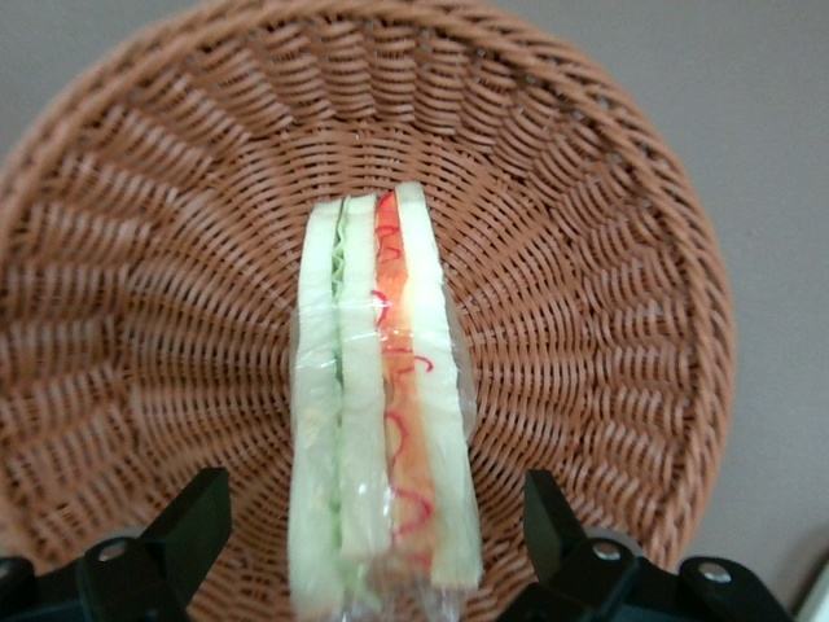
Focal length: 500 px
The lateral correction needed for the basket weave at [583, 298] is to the right.
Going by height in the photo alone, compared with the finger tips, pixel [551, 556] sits lower.
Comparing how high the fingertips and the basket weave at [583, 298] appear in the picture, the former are lower.
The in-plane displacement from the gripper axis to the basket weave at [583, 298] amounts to 8.9 cm right and 4.9 cm up.
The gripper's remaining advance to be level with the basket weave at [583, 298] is 7.8 cm.
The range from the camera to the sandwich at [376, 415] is 14.0 cm.
